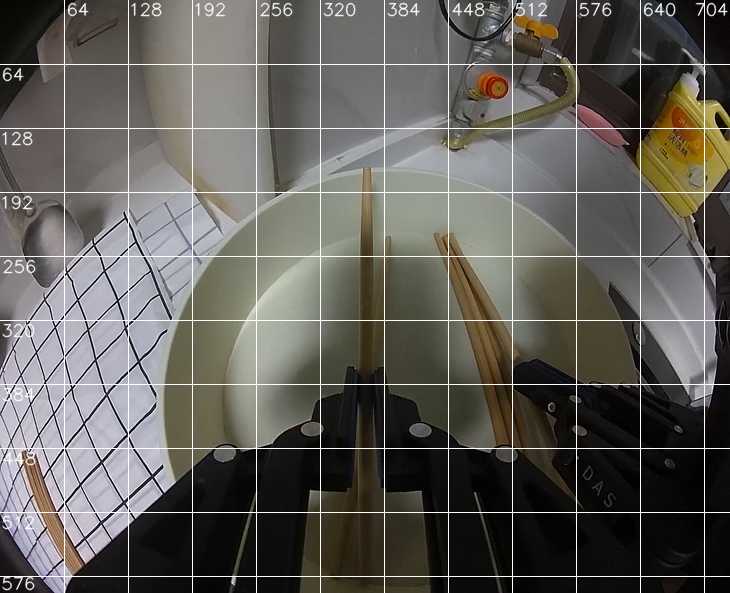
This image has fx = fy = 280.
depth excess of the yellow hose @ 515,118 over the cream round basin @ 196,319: 13cm
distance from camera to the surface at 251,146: 15cm
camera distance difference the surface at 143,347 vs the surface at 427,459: 10cm
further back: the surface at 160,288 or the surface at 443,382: the surface at 160,288
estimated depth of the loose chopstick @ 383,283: 20cm
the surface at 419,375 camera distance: 17cm
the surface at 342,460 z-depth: 7cm
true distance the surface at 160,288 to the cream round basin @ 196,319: 12cm
